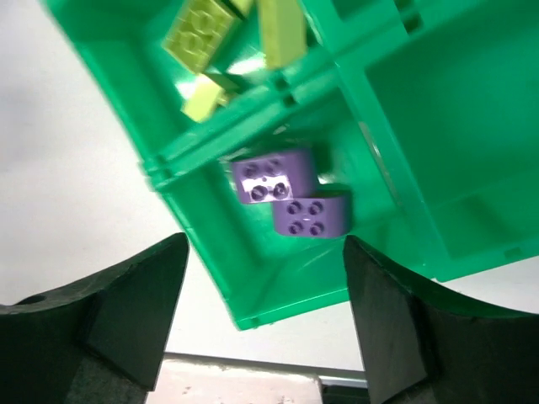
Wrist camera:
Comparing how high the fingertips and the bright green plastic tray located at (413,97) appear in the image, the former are lower.
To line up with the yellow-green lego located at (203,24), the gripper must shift left.
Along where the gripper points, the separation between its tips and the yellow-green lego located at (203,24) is 150 millimeters.
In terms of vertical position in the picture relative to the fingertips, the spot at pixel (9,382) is further down.
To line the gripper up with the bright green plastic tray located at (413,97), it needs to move 93 millimeters to the right.
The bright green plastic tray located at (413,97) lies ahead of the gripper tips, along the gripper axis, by 107 millimeters.
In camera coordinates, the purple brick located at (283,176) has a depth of 221 millimeters.
